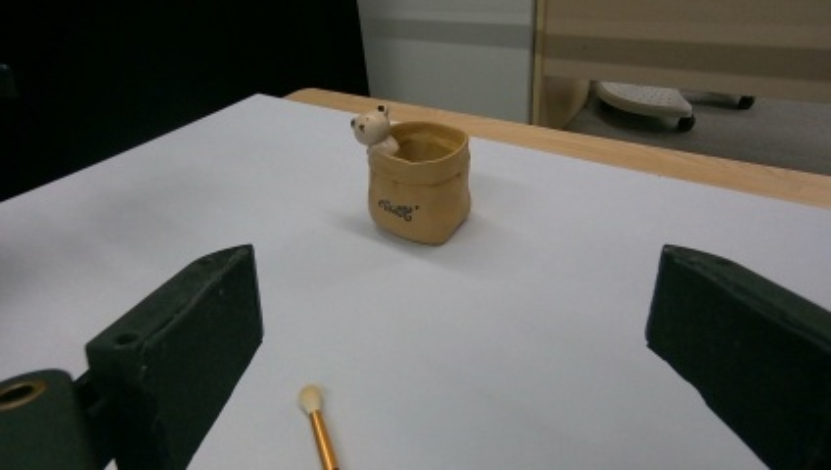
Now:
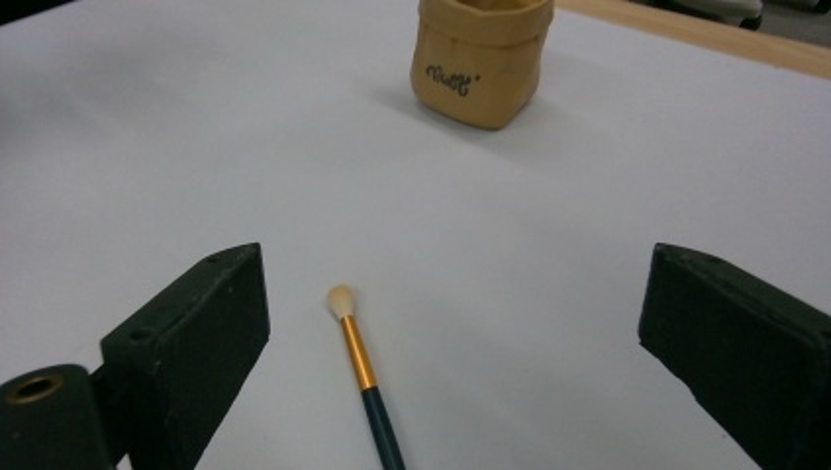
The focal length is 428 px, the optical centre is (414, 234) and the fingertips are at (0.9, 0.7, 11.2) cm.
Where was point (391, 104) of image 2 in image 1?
[353, 229]
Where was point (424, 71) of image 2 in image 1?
[377, 204]
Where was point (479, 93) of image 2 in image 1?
[420, 218]
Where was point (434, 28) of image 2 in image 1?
[379, 174]
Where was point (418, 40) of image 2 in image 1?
[370, 182]
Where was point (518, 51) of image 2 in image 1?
[445, 186]
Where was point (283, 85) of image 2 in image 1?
[265, 218]
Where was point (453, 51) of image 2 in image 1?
[396, 190]
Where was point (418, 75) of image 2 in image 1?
[373, 207]
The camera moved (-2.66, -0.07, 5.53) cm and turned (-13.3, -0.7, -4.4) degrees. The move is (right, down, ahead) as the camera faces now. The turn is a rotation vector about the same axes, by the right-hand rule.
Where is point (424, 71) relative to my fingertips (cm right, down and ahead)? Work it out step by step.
In image 1: (377, 204)
Lens distortion: small
Corrected for the turn = (377, 204) rotated by (13.3, 0.7, 4.4) degrees = (387, 98)
Parallax in x = 387 - 424 = -37 px
Pixels from centre = 387 - 414 = -27 px
Depth = (focal length × move right - pixels from centre × move ahead) / parallax = (428 × (-2.66) - (-27) × 5.53) / (-37) = (-1138.48 - (-149.31)) / (-37) = -989.17 / (-37) = 26.7 cm
Right of the camera = (x - centre x) × depth / focal length = (424 - 414) × 26.7 / 428 = 0.6 cm
Down from the camera = (y - centre y) × depth / focal length = (71 - 234) × 26.7 / 428 = -10.2 cm
Offset = (right, down, depth) - fingertips = (0.6, -10.2, 26.7) - (0.9, 0.7, 11.2) = (-0.3, -10.9, 15.5) cm
Between the fingers? no
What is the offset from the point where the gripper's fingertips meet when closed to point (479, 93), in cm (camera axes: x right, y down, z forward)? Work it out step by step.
In image 1: (420, 218)
Lens distortion: small
Corrected for the turn = (420, 218) rotated by (13.3, 0.7, 4.4) degrees = (431, 117)
Parallax in x = 431 - 479 = -48 px
Pixels from centre = 431 - 414 = 17 px
Depth = (focal length × move right - pixels from centre × move ahead) / parallax = (428 × (-2.66) - 17 × 5.53) / (-48) = (-1138.48 - 94.01) / (-48) = -1232.49 / (-48) = 25.7 cm
Right of the camera = (x - centre x) × depth / focal length = (479 - 414) × 25.7 / 428 = 3.9 cm
Down from the camera = (y - centre y) × depth / focal length = (93 - 234) × 25.7 / 428 = -8.5 cm
Offset = (right, down, depth) - fingertips = (3.9, -8.5, 25.7) - (0.9, 0.7, 11.2) = (3.0, -9.2, 14.5) cm
Between the fingers? no
